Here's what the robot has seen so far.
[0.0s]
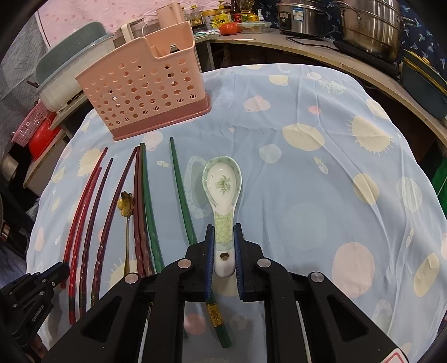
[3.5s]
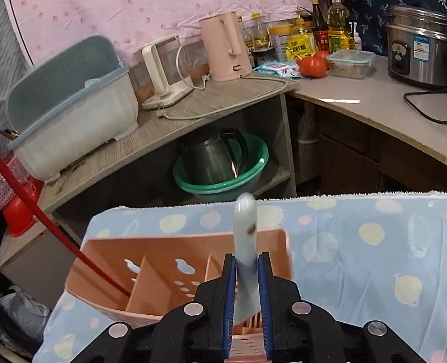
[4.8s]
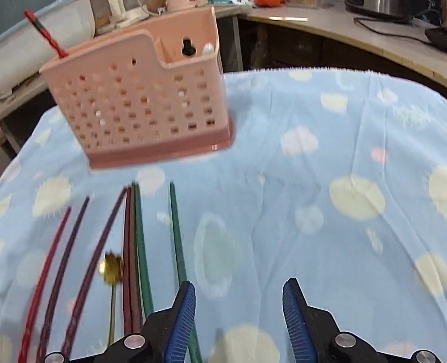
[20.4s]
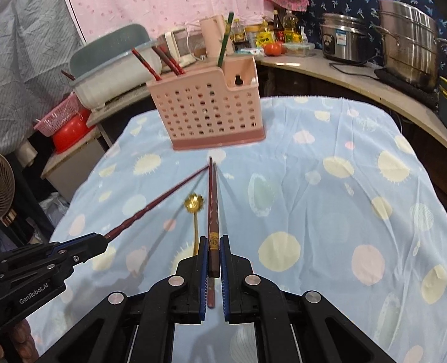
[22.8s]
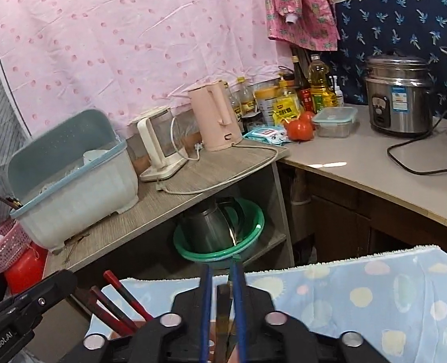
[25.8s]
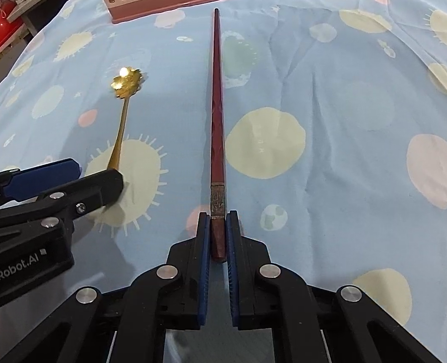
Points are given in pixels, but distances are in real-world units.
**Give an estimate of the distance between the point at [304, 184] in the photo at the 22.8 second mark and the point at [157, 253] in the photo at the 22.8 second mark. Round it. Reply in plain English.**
The 3D distance between the point at [304, 184] in the photo at the 22.8 second mark and the point at [157, 253] in the photo at the 22.8 second mark comes to 66 cm.

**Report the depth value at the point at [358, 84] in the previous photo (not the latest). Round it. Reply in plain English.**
The distance between the lens and the point at [358, 84] in the previous photo (not the latest) is 101 cm.

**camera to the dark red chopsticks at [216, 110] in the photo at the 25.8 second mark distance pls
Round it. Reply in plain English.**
Looking through the camera, the dark red chopsticks at [216, 110] in the photo at the 25.8 second mark is about 16 cm away.

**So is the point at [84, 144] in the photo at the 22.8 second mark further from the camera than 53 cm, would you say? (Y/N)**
Y

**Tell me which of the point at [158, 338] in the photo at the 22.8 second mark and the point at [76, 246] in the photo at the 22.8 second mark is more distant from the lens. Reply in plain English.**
Comparing the point at [76, 246] in the photo at the 22.8 second mark and the point at [158, 338] in the photo at the 22.8 second mark, the more distant object is the point at [76, 246] in the photo at the 22.8 second mark.

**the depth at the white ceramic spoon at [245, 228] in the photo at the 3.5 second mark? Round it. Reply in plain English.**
The camera is separated from the white ceramic spoon at [245, 228] in the photo at the 3.5 second mark by 10 cm.

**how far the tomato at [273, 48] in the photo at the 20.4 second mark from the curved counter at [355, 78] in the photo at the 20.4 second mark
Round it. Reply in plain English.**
Measured point to point, the tomato at [273, 48] in the photo at the 20.4 second mark and the curved counter at [355, 78] in the photo at the 20.4 second mark are 48 cm apart.

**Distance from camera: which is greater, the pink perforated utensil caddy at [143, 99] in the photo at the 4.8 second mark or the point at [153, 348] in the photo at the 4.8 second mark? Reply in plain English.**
Looking at the pink perforated utensil caddy at [143, 99] in the photo at the 4.8 second mark and the point at [153, 348] in the photo at the 4.8 second mark, the one further back is the pink perforated utensil caddy at [143, 99] in the photo at the 4.8 second mark.

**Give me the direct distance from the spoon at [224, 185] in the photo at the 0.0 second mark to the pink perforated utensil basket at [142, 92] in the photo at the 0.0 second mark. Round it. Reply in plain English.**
The spoon at [224, 185] in the photo at the 0.0 second mark and the pink perforated utensil basket at [142, 92] in the photo at the 0.0 second mark sit about 18 cm from each other.

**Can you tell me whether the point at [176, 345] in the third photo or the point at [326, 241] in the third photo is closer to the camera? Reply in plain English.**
Weighing the point at [176, 345] in the third photo against the point at [326, 241] in the third photo for camera distance, the nearer is the point at [176, 345] in the third photo.

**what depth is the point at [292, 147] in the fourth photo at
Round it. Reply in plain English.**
The estimated depth of the point at [292, 147] in the fourth photo from the camera is 31 cm.

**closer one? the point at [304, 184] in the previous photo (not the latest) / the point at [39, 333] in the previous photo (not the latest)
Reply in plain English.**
Between the point at [39, 333] in the previous photo (not the latest) and the point at [304, 184] in the previous photo (not the latest), the nearer to the camera turns out to be the point at [39, 333] in the previous photo (not the latest).

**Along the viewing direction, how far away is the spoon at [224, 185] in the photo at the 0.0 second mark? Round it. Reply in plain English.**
The spoon at [224, 185] in the photo at the 0.0 second mark is at a depth of 16 cm.

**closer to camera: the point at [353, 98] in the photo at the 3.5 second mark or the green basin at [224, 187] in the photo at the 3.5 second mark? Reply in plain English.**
Looking at the point at [353, 98] in the photo at the 3.5 second mark and the green basin at [224, 187] in the photo at the 3.5 second mark, what sits nearer the lens is the point at [353, 98] in the photo at the 3.5 second mark.

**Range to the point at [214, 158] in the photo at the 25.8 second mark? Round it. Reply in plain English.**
The camera is separated from the point at [214, 158] in the photo at the 25.8 second mark by 14 cm.

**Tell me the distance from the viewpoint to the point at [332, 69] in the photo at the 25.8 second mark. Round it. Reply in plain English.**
Along the camera's viewing axis, the point at [332, 69] in the photo at the 25.8 second mark is 16 cm out.

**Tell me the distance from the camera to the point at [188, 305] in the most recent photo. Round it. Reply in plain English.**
In camera coordinates, the point at [188, 305] in the most recent photo has a depth of 7 cm.

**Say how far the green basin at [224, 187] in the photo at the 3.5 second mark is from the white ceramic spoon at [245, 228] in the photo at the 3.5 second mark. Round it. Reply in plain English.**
A string stretched from the green basin at [224, 187] in the photo at the 3.5 second mark to the white ceramic spoon at [245, 228] in the photo at the 3.5 second mark would measure 64 cm.

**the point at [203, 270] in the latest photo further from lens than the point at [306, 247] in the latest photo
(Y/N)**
N

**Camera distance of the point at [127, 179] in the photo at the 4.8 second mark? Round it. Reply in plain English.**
The point at [127, 179] in the photo at the 4.8 second mark sits 29 cm from the camera.

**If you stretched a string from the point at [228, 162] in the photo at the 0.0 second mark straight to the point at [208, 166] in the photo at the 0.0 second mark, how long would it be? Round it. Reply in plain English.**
The estimated distance from the point at [208, 166] in the photo at the 0.0 second mark to the point at [228, 162] in the photo at the 0.0 second mark is 2 cm.

